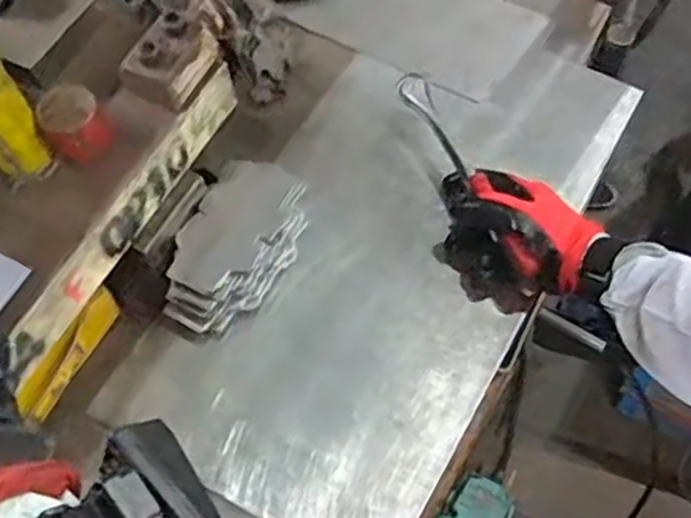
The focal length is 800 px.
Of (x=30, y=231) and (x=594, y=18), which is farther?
(x=594, y=18)

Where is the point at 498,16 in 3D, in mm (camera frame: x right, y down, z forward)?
(159, -251, 821)

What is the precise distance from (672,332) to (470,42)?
453 mm

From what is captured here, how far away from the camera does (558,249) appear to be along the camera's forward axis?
58.1 cm

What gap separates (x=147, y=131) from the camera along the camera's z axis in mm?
584

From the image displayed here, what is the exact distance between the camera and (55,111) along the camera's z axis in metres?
0.55

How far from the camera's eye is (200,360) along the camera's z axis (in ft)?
2.09

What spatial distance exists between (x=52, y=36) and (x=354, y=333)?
322mm

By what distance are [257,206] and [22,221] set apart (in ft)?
0.56

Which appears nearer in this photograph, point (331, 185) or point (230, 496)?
point (230, 496)

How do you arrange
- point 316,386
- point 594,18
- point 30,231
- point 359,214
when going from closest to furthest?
point 30,231 < point 316,386 < point 359,214 < point 594,18

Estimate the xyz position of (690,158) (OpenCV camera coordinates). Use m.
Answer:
(0.839, -0.245, 1.896)

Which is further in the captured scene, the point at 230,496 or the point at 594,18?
the point at 594,18

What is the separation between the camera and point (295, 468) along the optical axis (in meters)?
0.59

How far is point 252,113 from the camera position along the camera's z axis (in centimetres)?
74.6

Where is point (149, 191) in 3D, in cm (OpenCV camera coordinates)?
(-14.2, -4.9, 59.6)

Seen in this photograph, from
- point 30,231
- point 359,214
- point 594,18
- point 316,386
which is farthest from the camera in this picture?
point 594,18

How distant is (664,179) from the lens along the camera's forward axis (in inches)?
74.94

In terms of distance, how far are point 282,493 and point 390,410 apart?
0.10 metres

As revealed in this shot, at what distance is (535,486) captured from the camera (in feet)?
4.62

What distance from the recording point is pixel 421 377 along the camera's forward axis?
24.67 inches

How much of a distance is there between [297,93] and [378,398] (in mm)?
305

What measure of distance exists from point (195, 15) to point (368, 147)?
0.20 metres
